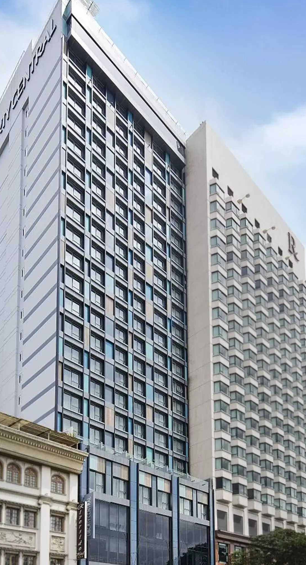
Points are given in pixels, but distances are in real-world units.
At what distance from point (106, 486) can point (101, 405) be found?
9.90 metres

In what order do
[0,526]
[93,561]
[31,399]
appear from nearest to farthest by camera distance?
[0,526] → [93,561] → [31,399]

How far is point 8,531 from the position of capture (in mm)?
55720

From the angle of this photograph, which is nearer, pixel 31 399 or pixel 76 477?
pixel 76 477

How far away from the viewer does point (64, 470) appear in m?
62.6

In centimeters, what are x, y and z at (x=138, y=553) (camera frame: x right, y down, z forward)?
(-137, 2645, 7335)

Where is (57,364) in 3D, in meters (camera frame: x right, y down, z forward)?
(-9.37, 8.00, 74.29)

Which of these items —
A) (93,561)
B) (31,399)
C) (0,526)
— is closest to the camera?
(0,526)

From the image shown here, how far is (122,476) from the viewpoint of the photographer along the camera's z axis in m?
74.8

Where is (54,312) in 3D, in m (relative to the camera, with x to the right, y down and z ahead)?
(-9.98, 3.09, 77.17)

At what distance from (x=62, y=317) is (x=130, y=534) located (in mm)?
22459

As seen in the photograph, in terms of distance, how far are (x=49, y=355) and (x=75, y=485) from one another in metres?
16.4

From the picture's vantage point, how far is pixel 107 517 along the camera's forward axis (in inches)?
2762

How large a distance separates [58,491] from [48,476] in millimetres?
2228

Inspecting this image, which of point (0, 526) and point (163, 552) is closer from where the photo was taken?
point (0, 526)

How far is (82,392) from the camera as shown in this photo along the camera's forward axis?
251 ft

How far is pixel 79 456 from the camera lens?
6407cm

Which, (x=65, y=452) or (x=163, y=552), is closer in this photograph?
(x=65, y=452)

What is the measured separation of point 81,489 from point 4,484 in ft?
40.4

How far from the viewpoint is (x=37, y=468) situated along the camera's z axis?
197ft

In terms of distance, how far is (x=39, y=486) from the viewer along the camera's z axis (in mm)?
59634

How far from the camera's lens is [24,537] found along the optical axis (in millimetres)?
57120

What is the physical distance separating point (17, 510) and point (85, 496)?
9936 mm
